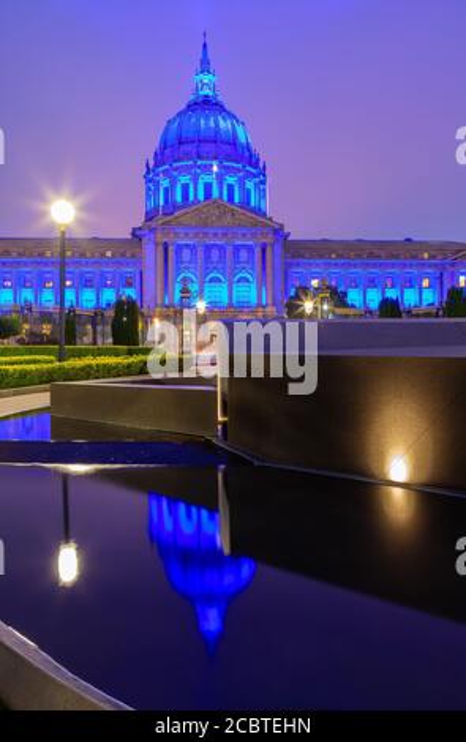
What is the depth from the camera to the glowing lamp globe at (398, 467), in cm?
638.7
